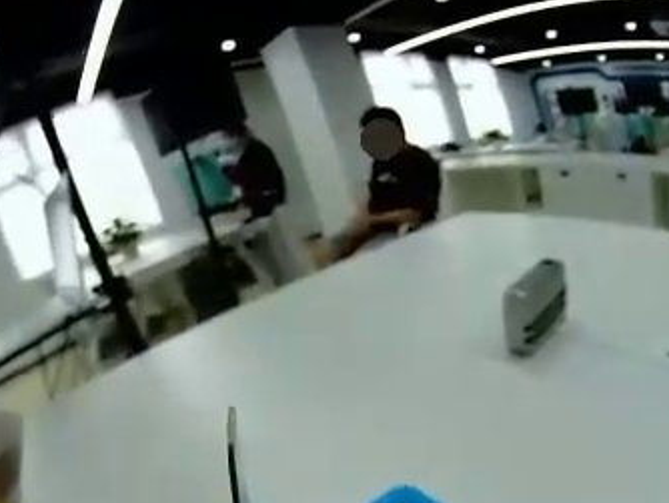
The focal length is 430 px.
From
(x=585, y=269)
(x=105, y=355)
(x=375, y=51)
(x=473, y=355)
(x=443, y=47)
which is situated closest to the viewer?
(x=473, y=355)

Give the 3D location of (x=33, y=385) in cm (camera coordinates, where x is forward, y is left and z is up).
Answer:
(277.6, 251.4, -99.9)

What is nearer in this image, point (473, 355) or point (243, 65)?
point (473, 355)

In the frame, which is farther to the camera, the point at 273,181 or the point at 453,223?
the point at 273,181

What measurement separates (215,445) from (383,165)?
74.56 inches

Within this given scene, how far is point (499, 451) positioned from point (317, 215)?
454.5 centimetres

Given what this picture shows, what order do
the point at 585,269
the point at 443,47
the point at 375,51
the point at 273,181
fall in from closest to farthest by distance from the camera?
the point at 585,269, the point at 273,181, the point at 375,51, the point at 443,47

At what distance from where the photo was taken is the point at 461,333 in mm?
476

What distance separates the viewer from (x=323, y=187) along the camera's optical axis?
4267 mm

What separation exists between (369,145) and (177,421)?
183.3 centimetres

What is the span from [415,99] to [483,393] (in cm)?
546.7

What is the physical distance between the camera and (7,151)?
3121mm

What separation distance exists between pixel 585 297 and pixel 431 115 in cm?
537.5

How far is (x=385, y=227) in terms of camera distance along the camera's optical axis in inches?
84.22

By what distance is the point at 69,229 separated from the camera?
2.173ft

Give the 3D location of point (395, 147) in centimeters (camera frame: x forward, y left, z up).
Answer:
(203.4, -30.6, 51.8)

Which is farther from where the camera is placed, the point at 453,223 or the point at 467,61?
the point at 467,61

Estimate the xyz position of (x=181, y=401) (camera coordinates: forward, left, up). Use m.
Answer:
(0.458, 0.182, -0.176)

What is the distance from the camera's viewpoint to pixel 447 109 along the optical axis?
220.89 inches

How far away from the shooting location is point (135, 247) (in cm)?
281.6

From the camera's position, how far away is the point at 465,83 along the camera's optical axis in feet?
18.96

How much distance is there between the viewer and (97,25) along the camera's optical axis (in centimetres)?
228.0

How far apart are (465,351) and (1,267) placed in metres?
4.10
